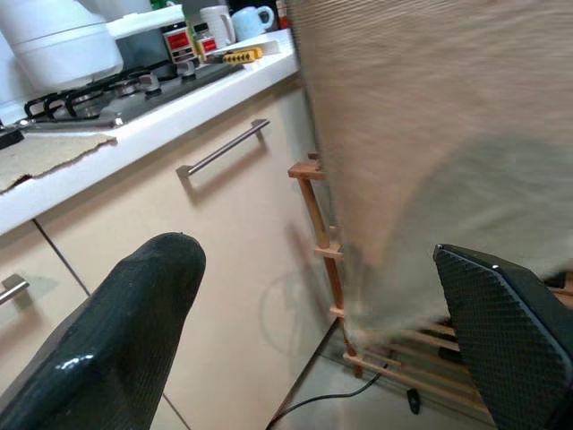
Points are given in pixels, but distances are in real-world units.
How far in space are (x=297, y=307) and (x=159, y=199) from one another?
43.5 cm

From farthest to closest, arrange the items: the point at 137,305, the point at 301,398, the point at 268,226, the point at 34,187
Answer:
the point at 301,398
the point at 268,226
the point at 34,187
the point at 137,305

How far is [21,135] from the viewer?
0.55 meters

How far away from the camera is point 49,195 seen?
38.2cm

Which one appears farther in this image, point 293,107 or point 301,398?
point 301,398

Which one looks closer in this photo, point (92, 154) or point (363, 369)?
point (92, 154)

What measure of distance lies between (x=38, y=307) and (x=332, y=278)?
21.98 inches

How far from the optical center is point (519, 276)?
0.242ft

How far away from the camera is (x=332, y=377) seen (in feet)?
3.08

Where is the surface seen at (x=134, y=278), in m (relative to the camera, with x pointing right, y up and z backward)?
(-0.030, -0.012, -0.070)

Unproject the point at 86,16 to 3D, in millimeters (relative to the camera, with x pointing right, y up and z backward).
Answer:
(-397, 388, -697)

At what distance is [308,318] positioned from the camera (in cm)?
85.3

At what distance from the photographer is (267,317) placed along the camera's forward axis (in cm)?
73.9

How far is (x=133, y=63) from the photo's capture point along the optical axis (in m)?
0.85

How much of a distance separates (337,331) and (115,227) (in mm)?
753

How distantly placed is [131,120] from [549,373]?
48.8cm

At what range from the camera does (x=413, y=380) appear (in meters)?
0.86
